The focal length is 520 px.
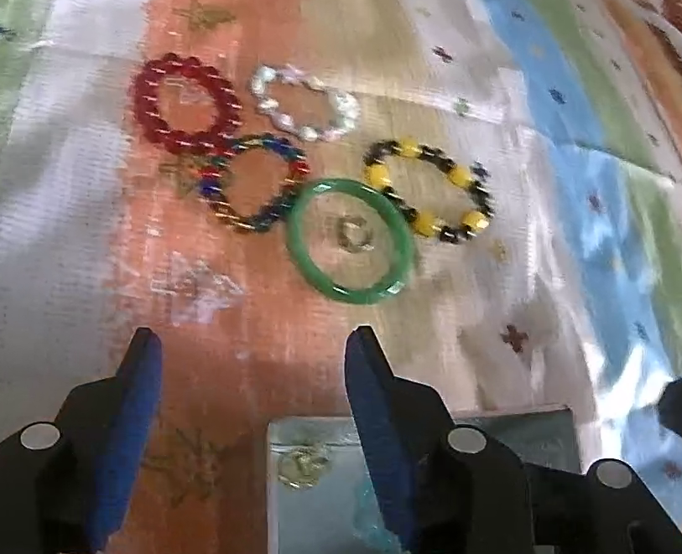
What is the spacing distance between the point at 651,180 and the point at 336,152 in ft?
1.259

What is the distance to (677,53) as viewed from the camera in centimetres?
77.3

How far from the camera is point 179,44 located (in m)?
0.297

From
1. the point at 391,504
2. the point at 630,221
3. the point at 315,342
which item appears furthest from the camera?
the point at 630,221

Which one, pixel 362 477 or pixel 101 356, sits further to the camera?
pixel 362 477

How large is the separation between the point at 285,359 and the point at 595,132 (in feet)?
1.300

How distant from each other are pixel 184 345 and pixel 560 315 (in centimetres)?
24.4

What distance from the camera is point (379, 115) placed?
0.336m

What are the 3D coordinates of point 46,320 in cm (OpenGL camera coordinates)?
(-12.6, -2.2, -19.8)

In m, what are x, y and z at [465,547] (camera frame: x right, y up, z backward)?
(0.018, -0.037, -0.062)

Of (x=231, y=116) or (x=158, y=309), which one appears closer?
(x=158, y=309)

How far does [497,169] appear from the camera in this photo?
0.362m

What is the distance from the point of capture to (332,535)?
0.711 feet

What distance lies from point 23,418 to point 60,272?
0.229 feet

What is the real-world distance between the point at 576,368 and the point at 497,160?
0.160 m

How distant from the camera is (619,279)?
1.259 feet

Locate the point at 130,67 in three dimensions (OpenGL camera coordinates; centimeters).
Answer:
(-12.5, 12.6, -27.3)

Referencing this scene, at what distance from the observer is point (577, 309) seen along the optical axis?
1.122 ft

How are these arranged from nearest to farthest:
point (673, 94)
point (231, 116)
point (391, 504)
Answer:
point (391, 504) < point (231, 116) < point (673, 94)

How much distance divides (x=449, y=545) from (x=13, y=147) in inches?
10.27

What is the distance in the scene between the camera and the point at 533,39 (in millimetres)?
486

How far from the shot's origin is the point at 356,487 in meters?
0.233

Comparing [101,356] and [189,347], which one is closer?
[101,356]
